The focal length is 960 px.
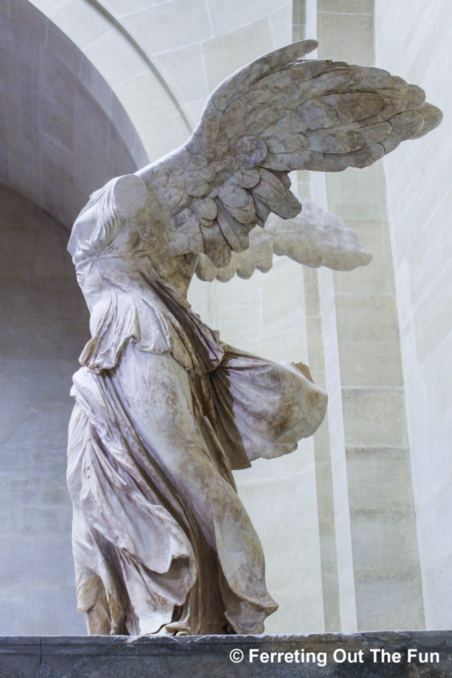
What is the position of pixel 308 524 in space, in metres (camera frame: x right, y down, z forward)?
(0.42, 0.96, 4.95)

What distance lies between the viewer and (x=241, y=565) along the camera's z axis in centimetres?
278

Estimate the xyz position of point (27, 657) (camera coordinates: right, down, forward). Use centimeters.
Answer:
(-44, 71, 213)

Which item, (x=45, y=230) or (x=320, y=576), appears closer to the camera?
(x=320, y=576)

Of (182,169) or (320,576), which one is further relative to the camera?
(320,576)

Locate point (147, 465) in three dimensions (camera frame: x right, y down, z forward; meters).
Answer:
(-0.23, 0.37, 2.83)

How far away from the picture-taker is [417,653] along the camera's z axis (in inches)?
85.8

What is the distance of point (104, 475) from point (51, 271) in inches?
203

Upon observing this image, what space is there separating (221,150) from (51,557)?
4.41m

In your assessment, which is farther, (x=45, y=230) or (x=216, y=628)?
(x=45, y=230)

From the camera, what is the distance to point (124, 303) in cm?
303

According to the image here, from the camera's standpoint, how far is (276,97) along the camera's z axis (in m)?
3.20

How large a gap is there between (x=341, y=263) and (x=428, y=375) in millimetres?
1114

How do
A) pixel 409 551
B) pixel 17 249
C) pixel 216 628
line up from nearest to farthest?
pixel 216 628 → pixel 409 551 → pixel 17 249

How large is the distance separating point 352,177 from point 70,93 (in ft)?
7.32

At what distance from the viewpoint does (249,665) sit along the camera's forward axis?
216cm

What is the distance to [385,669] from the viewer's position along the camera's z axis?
2164 mm

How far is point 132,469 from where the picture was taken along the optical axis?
110 inches

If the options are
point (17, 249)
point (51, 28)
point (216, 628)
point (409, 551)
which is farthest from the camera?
point (17, 249)

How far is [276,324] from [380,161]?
1.12m

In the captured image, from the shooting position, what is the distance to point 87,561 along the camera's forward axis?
9.47ft

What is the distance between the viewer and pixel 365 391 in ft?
16.3

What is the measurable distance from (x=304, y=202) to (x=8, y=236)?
4.55 meters
